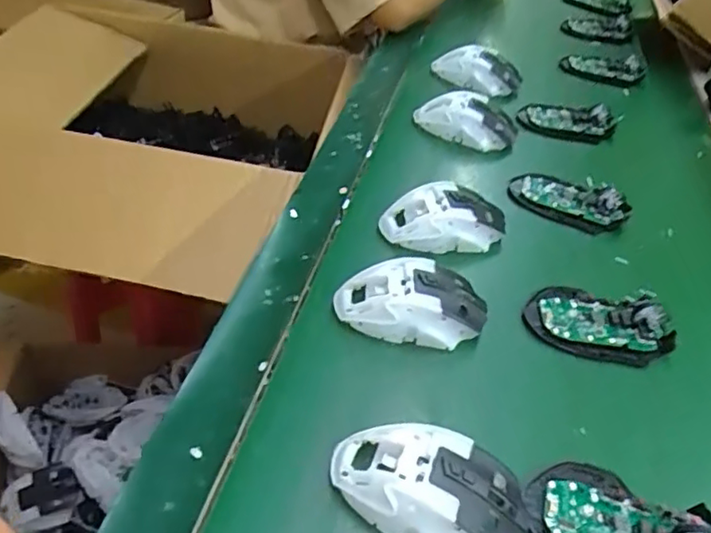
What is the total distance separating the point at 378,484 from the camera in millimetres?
359

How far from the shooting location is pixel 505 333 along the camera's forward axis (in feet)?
1.604

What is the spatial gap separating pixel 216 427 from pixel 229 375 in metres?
0.043

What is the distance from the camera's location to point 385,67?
0.820 meters

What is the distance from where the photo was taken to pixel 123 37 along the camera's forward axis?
1044 mm

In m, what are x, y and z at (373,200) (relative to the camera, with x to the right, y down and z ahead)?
(0.017, -0.066, 0.609)

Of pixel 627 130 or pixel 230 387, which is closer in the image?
pixel 230 387

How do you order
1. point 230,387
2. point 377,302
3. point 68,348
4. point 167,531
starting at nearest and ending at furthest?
point 167,531
point 230,387
point 377,302
point 68,348

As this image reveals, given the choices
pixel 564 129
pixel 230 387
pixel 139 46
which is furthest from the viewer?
pixel 139 46

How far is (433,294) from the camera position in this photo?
46.8 centimetres

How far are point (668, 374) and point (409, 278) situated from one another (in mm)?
214

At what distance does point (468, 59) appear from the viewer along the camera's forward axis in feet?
2.601

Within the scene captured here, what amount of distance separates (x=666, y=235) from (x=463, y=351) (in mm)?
286

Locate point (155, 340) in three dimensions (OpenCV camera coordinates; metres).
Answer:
(-0.284, 0.105, 0.861)

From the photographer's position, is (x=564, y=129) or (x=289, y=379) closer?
(x=289, y=379)

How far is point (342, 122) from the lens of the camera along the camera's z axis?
0.684 meters

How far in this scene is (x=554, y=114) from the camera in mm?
759

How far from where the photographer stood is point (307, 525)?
37.3 cm

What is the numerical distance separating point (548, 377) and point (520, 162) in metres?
0.286

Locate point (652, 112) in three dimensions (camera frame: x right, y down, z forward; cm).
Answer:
(39.3, -20.4, 83.2)

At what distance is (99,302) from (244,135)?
1.734 ft

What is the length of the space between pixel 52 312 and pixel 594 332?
1.270 metres

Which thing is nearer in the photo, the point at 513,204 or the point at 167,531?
the point at 167,531
